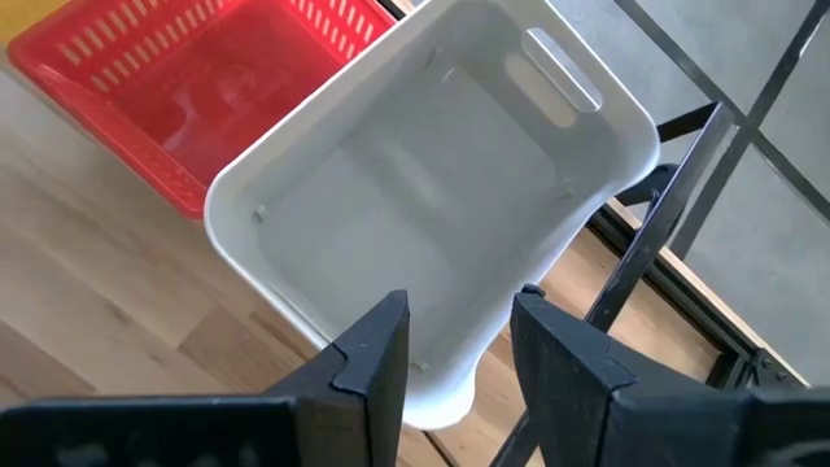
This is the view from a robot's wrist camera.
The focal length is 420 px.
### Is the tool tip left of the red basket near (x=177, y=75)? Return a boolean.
false

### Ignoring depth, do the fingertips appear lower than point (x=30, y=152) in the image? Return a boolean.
True.

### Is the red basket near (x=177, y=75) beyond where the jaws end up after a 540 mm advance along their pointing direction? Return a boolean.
false

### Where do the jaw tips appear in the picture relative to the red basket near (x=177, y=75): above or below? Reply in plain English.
In the picture, the jaw tips are below the red basket near (x=177, y=75).

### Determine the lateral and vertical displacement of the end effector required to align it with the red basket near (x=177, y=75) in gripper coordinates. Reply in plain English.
The in-plane displacement from the gripper axis to the red basket near (x=177, y=75) amounts to 0.183 m left and 0.057 m up.

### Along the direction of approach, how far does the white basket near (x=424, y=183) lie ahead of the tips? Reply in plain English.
The along-axis distance from the fingertips to the white basket near (x=424, y=183) works out to 0.197 m.

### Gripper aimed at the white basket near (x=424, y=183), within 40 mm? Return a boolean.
true

